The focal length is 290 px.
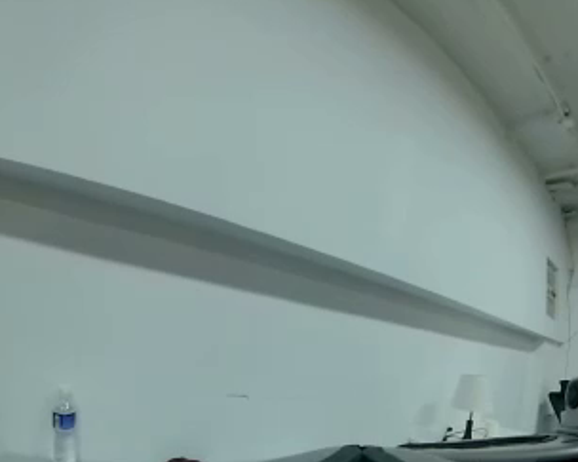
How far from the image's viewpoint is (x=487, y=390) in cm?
95.9

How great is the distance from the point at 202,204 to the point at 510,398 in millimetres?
2208

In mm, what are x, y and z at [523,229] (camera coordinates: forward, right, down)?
(1666, 1648, -109)

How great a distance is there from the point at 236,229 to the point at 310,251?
0.228 m

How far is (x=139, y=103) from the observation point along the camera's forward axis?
0.743m

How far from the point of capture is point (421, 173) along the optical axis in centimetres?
118.2

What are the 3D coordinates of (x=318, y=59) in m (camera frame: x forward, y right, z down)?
(1.064, 0.088, -0.647)

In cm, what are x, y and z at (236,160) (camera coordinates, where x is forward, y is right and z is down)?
(81.5, -14.2, -19.2)

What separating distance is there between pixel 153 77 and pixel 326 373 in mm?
1050

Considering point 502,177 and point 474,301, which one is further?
point 502,177

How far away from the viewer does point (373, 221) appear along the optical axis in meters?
0.981

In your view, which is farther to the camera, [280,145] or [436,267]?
[436,267]

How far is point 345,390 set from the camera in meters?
0.912

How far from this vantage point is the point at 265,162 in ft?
2.790

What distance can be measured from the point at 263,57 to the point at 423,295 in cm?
108.0

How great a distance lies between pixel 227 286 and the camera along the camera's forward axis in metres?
0.853

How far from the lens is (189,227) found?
0.829 meters

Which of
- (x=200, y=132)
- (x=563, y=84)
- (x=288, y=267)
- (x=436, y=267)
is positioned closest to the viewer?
(x=200, y=132)

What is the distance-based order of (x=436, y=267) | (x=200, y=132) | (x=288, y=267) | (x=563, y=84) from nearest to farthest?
1. (x=200, y=132)
2. (x=288, y=267)
3. (x=436, y=267)
4. (x=563, y=84)

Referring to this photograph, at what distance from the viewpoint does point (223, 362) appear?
786 mm

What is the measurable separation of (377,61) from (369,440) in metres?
1.634

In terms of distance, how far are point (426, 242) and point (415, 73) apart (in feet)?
3.017

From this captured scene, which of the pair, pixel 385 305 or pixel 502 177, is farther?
pixel 502 177
